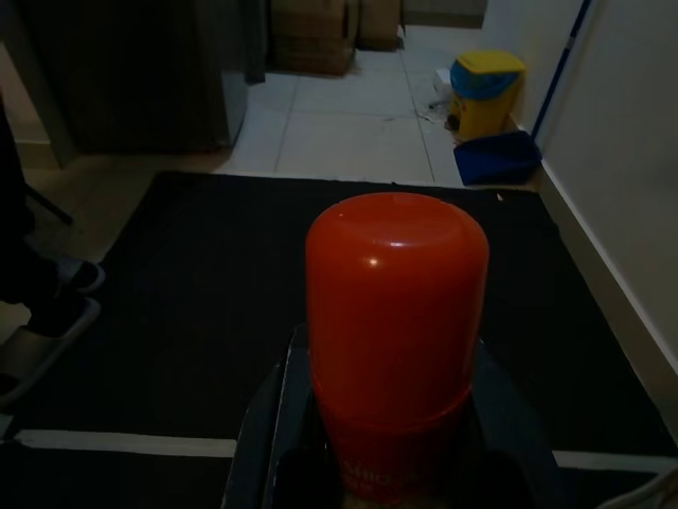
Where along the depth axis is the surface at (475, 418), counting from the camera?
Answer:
6.7 cm
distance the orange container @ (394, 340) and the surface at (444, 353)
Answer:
0.8 cm
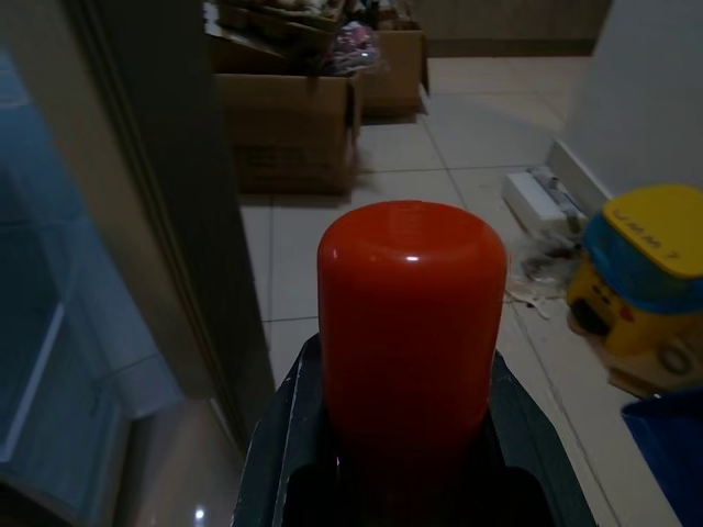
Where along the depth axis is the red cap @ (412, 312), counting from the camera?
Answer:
5.8 cm
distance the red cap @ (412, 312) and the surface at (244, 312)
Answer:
34.4 cm
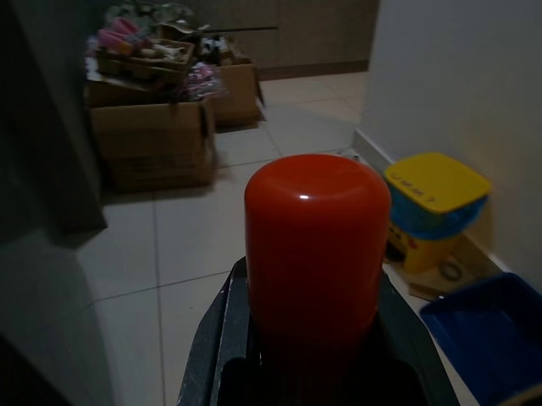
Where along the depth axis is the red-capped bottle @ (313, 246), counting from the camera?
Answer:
5.9 cm
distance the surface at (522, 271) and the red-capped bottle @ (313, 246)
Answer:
101.6 cm
